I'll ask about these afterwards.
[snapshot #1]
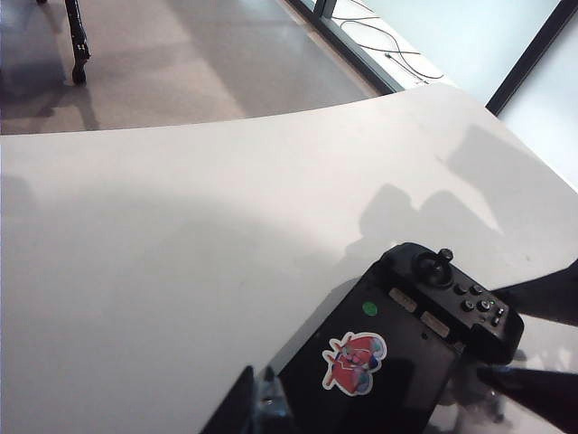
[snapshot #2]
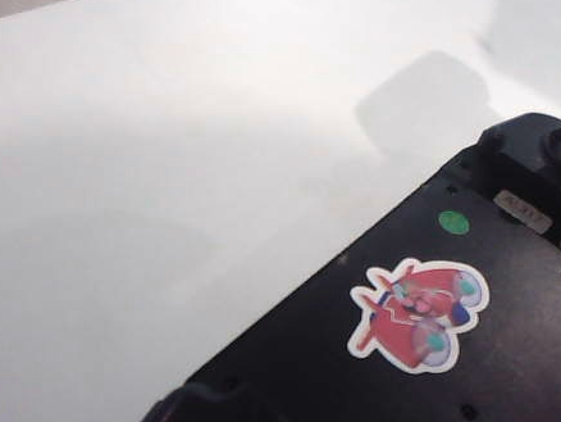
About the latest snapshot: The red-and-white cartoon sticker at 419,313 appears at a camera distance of 16.4 cm.
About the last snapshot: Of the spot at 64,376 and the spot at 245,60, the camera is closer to the spot at 64,376.
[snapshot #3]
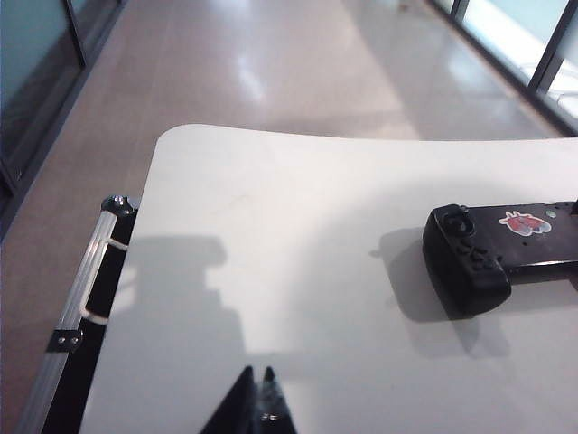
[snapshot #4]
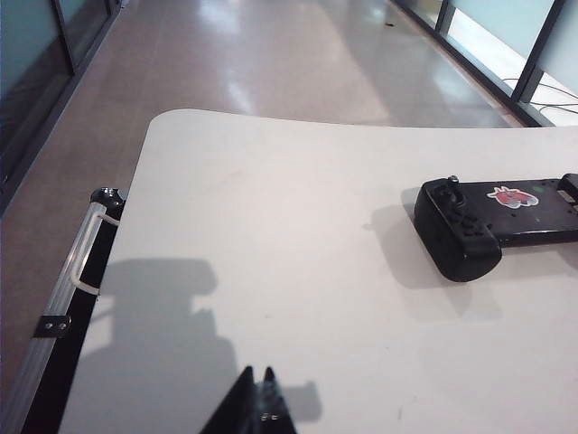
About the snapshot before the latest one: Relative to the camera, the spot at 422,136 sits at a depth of 199.6 cm.
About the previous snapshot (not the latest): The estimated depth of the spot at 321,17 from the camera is 312.5 cm.
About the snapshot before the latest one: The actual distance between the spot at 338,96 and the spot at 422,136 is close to 53.2 cm.
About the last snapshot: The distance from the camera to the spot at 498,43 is 265.5 cm.
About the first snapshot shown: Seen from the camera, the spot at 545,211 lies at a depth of 45.6 cm.
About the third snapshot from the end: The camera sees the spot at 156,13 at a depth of 25.4 cm.
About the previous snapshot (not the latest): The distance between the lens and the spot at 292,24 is 297.3 cm.
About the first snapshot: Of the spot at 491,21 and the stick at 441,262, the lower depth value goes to the stick at 441,262.
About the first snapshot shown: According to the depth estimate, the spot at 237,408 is 8.1 cm from the camera.
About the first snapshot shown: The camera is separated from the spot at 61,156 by 32.1 cm.
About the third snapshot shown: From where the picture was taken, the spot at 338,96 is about 224.4 cm away.
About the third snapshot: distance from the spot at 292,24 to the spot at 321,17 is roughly 29.8 cm
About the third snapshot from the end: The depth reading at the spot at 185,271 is 18.6 cm.
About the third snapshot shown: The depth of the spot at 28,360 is 106.8 cm.
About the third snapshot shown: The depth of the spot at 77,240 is 137.6 cm.
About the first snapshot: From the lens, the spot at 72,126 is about 136.1 cm away.
